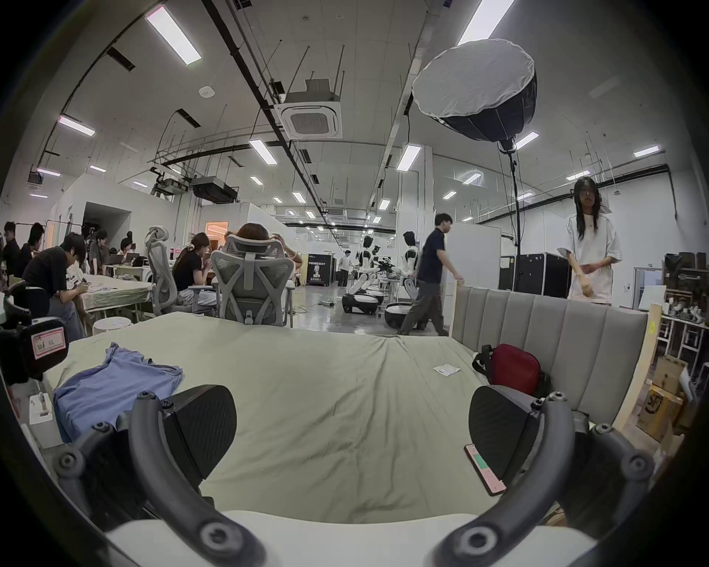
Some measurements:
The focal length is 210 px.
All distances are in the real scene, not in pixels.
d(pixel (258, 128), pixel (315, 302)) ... 4.58 m.
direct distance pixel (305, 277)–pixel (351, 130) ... 5.06 m.
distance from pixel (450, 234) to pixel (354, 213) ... 5.50 m.
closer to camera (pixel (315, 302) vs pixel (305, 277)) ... Pixel (315, 302).
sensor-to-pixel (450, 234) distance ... 3.08 m.
